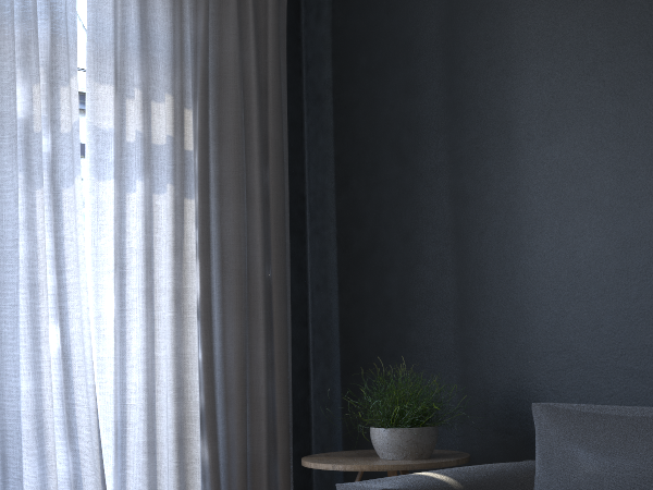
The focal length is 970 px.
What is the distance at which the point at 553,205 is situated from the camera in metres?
3.38

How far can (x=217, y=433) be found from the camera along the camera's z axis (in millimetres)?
3653

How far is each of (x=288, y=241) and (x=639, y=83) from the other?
1.59 meters

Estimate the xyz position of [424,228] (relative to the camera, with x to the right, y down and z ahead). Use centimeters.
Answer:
(39, -7, 383)

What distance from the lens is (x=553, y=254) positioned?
337cm

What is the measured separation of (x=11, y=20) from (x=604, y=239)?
6.97 ft

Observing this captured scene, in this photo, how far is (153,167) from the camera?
3608 mm

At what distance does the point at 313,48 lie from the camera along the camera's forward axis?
4410 millimetres

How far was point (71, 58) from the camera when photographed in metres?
3.47

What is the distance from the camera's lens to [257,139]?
3.93m

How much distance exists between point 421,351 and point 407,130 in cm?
90

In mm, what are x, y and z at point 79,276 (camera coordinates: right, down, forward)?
(-858, 109, 3370)

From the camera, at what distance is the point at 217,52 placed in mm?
3920

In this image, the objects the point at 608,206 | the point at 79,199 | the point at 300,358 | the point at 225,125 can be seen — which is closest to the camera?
the point at 608,206

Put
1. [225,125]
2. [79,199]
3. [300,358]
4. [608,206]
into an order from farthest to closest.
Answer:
1. [300,358]
2. [225,125]
3. [79,199]
4. [608,206]

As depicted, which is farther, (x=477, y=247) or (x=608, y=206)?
(x=477, y=247)

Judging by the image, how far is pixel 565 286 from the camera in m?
3.32

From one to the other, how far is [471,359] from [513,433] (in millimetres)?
322

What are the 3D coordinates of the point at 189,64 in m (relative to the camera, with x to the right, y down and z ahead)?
(-0.53, -0.70, 3.76)

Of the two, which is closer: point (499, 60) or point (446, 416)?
point (446, 416)

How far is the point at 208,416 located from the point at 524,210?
4.60 feet

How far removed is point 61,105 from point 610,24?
1.89 m

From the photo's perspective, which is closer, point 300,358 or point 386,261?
point 386,261
